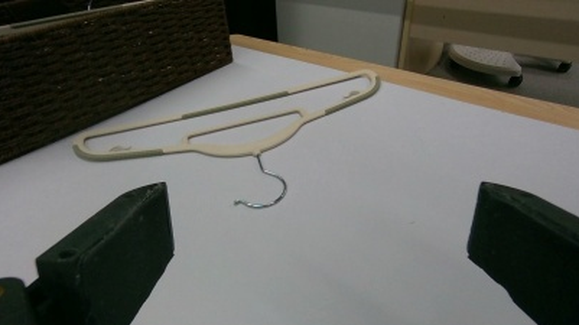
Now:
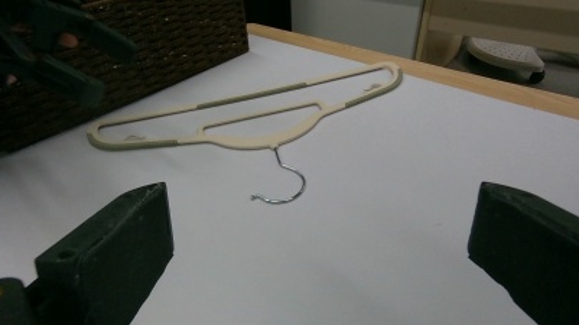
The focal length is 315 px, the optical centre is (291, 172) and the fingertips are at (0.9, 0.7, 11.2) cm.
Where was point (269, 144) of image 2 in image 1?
[252, 151]
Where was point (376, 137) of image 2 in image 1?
[354, 142]
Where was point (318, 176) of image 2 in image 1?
[300, 181]
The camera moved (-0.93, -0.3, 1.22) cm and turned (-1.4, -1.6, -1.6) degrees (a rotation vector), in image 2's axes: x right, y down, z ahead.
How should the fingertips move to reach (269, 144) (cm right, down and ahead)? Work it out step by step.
Same point in image 1: (252, 151)
Lens distortion: small
Without the rotation = (252, 151) rotated by (1.4, 1.6, 1.6) degrees = (262, 142)
Disparity in x = 262 − 269 = -7 px, too small to triangulate
Depth by eye ≈ 33.2 cm
Right of the camera = (x − centre x) × depth ÷ focal length = (269 − 291) × 33.2 ÷ 315 = -2.3 cm
Down from the camera = (y − centre y) × depth ÷ focal length = (144 − 172) × 33.2 ÷ 315 = -3.0 cm
From the fingertips = (right, down, depth) − fingertips = (-2.3, -3.0, 33.2) − (0.9, 0.7, 11.2) = (-3.2, -3.7, 22.0) cm
Between the fingers? no
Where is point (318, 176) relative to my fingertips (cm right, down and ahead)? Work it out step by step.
Same point in image 1: (300, 181)
Lens distortion: small
Without the rotation = (300, 181) rotated by (1.4, 1.6, 1.6) degrees = (309, 174)
Disparity in x = 309 − 318 = -9 px, too small to triangulate
Depth by eye ≈ 29.5 cm
Right of the camera = (x − centre x) × depth ÷ focal length = (318 − 291) × 29.5 ÷ 315 = 2.5 cm
Down from the camera = (y − centre y) × depth ÷ focal length = (176 − 172) × 29.5 ÷ 315 = 0.4 cm
From the fingertips = (right, down, depth) − fingertips = (2.5, 0.4, 29.5) − (0.9, 0.7, 11.2) = (1.6, -0.3, 18.3) cm
Between the fingers? no
